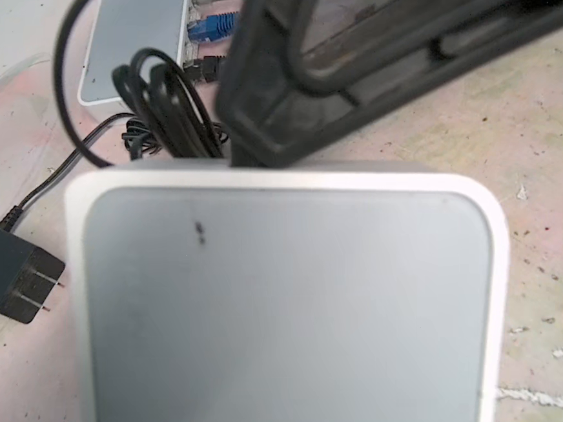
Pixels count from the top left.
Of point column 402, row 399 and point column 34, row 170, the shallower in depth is point column 402, row 399.
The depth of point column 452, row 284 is 3 inches.
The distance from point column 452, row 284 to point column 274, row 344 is 1 inch.
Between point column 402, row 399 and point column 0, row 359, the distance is 9 inches.
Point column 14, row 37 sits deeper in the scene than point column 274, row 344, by 11 inches.
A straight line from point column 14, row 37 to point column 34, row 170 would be 6 inches long.
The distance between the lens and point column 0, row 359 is 9 inches.
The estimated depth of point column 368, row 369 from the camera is 3 inches.
